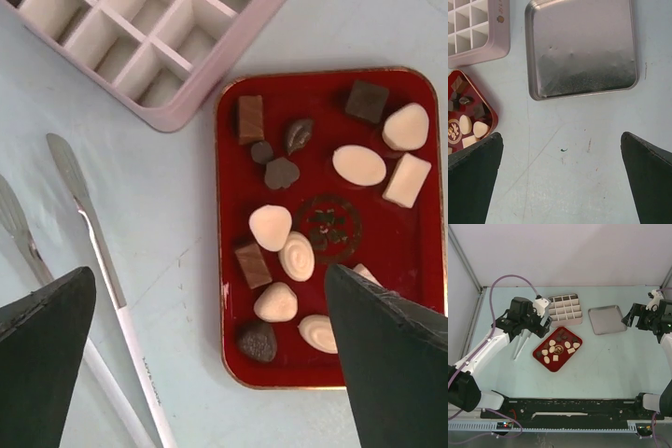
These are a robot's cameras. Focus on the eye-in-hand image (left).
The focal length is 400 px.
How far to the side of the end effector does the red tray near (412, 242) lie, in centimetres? 15.9 right
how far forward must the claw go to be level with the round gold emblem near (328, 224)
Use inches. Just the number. 4.8
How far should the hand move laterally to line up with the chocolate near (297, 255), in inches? 2.6 right
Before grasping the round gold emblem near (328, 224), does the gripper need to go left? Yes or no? no
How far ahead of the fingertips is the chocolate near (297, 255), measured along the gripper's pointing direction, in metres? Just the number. 0.095
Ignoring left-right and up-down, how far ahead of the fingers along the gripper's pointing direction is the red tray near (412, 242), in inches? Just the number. 4.2
